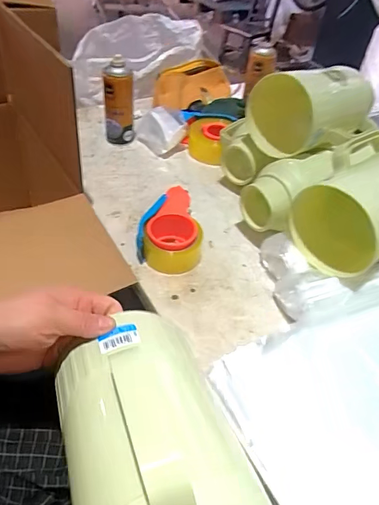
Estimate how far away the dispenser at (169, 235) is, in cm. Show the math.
Endpoints: (174, 186), (173, 274)
Real size ≈ 15.2 cm
Size in the image = √((174 - 173)² + (274 - 186)²) = 88 px
Focal length ≈ 400 px
Depth = focal length · real size / size in the image = 400 · 15.2 / 88 = 69.1 cm
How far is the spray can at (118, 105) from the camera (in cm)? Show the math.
Endpoints: (117, 54), (119, 144)
Real size ≈ 20.0 cm
Size in the image = √((119 - 117)² + (144 - 54)²) = 90 px
Depth = focal length · real size / size in the image = 400 · 20.0 / 90 = 88.9 cm
